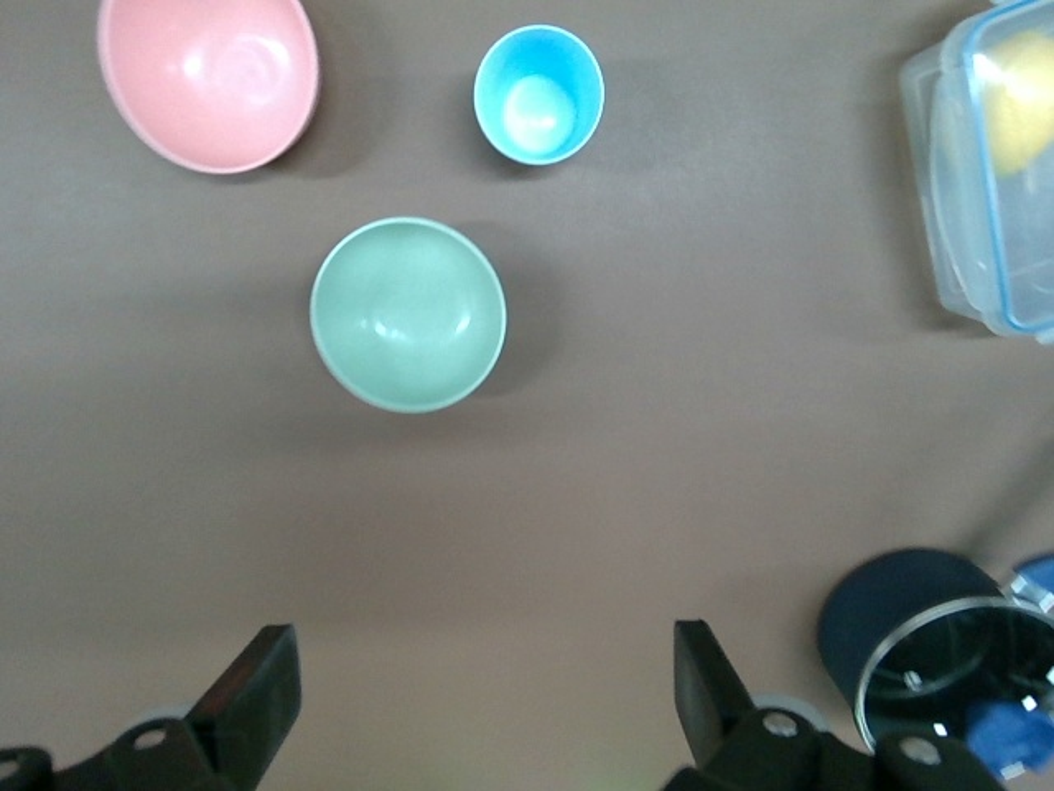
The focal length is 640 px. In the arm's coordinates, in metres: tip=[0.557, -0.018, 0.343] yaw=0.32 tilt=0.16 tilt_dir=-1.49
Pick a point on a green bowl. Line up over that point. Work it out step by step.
Green bowl: at (407, 300)
Spot straight below the gripper: (529, 352)
Offset right in the picture ~ -0.091 m
Offset up in the picture ~ 0.043 m
Picture right, in the arm's axes = (cos(yaw), sin(yaw)) = (cos(0.32), sin(0.32)) = (0.949, 0.315)
Picture up, in the arm's axes = (-sin(yaw), cos(yaw)) = (-0.315, 0.949)
Move = offset right * picture right + offset up * picture up = -0.091 * (0.949, 0.315) + 0.043 * (-0.315, 0.949) = (-0.100, 0.012) m
New position = tip + move = (0.557, -0.018) + (-0.100, 0.012) = (0.457, -0.006) m
Length of the move = sqrt((-0.100)**2 + 0.012**2) = 0.101 m
Lined up before moving (within 0.02 m)? 0.101 >= 0.02, so no
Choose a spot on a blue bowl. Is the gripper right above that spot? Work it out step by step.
Blue bowl: at (539, 81)
Spot straight below the gripper: (529, 352)
Offset right in the picture ~ 0.009 m
Offset up in the picture ~ 0.194 m
Picture right, in the arm's axes = (cos(yaw), sin(yaw)) = (cos(0.32), sin(0.32)) = (0.949, 0.315)
Picture up, in the arm's axes = (-sin(yaw), cos(yaw)) = (-0.315, 0.949)
Move = offset right * picture right + offset up * picture up = 0.009 * (0.949, 0.315) + 0.194 * (-0.315, 0.949) = (-0.053, 0.187) m
New position = tip + move = (0.557, -0.018) + (-0.053, 0.187) = (0.504, 0.169) m
Length of the move = sqrt((-0.053)**2 + 0.187**2) = 0.194 m
Lined up (within 0.02 m)? 0.194 >= 0.02, so no
